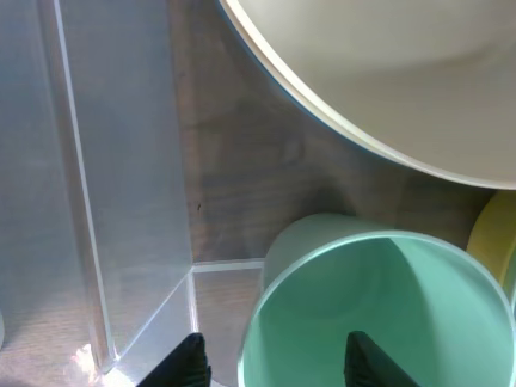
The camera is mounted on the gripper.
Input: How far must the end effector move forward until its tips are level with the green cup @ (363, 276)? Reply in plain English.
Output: 8.7 cm.
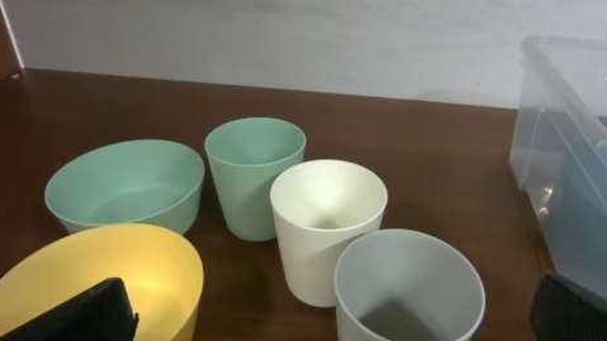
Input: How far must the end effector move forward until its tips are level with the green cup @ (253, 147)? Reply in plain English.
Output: 26.4 cm.
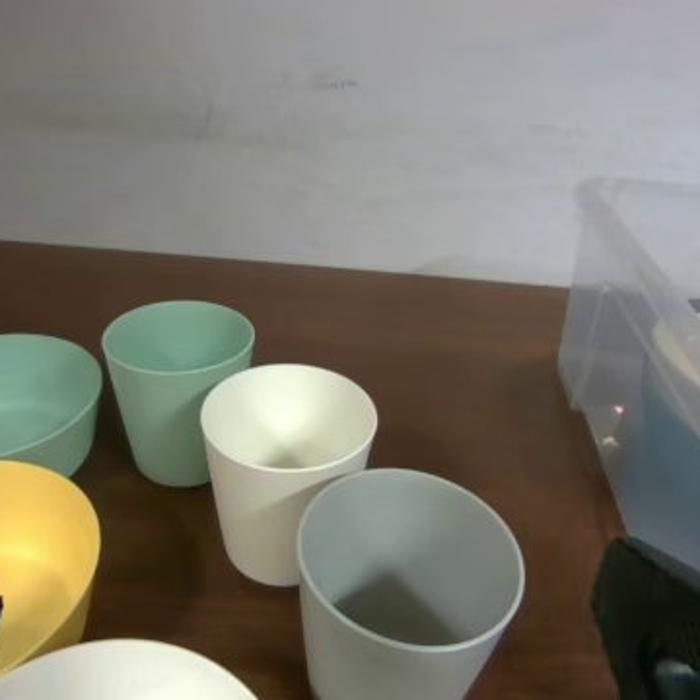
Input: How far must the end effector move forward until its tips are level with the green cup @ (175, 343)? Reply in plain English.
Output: 26.5 cm.
